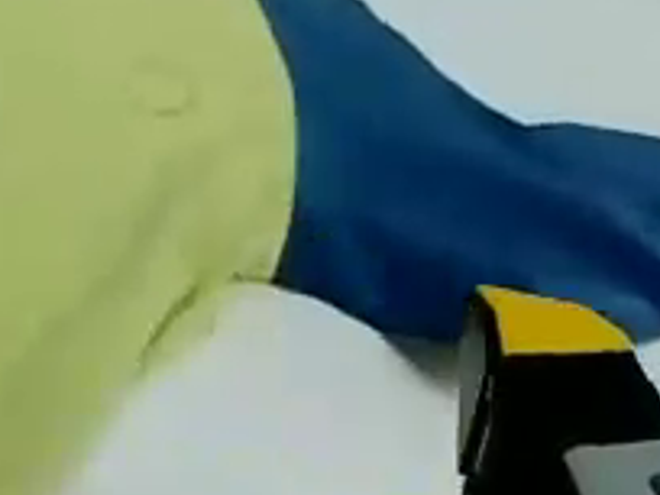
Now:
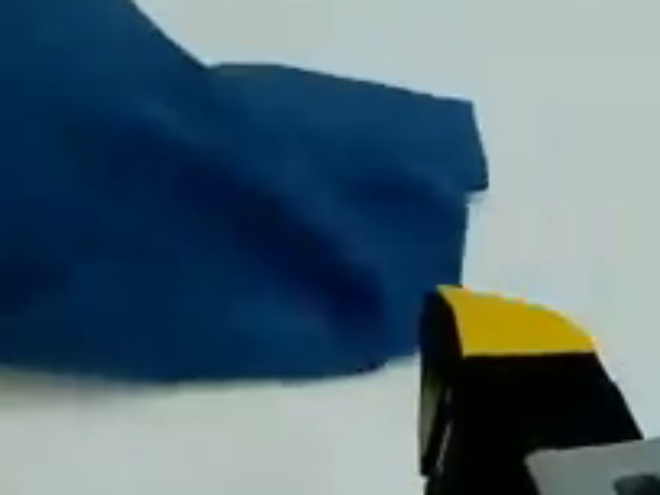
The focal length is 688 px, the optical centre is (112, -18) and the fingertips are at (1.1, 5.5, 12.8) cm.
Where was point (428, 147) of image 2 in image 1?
out of view
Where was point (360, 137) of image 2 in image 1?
[641, 173]
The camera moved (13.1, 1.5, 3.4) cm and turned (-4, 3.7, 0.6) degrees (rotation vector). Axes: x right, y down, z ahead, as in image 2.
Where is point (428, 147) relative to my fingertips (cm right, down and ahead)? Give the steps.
Same point in image 1: out of view, so can't triangulate
Estimated depth ≈ 20.3 cm
Right of the camera ≈ 10.3 cm
Down from the camera ≈ 5.4 cm
Offset = (right, down, depth) − fingertips = (10.3, 5.4, 20.3) − (1.1, 5.5, 12.8) = (9.2, -0.1, 7.5) cm
Between the fingers? no
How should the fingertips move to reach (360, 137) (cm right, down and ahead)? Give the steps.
Same point in image 1: (641, 173)
Lens distortion: too large to triangulate
Estimated depth ≈ 20.5 cm
Right of the camera ≈ 7.9 cm
Down from the camera ≈ 4.9 cm
Offset = (right, down, depth) − fingertips = (7.9, 4.9, 20.5) − (1.1, 5.5, 12.8) = (6.8, -0.6, 7.7) cm
Between the fingers? no
